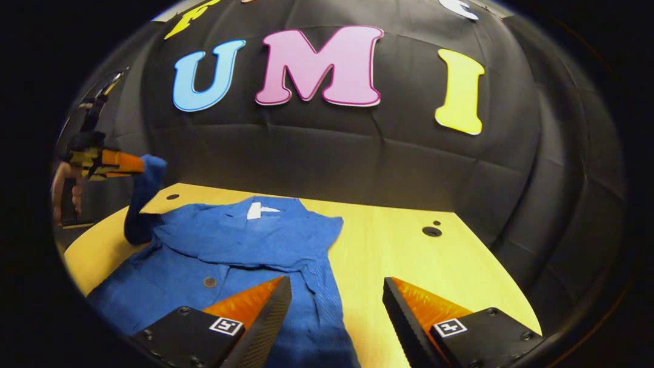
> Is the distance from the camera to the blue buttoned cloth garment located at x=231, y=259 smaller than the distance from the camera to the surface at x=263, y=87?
yes
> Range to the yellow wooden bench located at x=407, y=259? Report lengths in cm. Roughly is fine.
32 cm
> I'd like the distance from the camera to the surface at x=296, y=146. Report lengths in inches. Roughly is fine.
21 in
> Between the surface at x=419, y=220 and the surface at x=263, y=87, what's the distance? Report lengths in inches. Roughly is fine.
24 in
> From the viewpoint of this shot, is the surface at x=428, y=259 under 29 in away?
yes
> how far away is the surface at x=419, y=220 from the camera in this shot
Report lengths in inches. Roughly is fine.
19 in
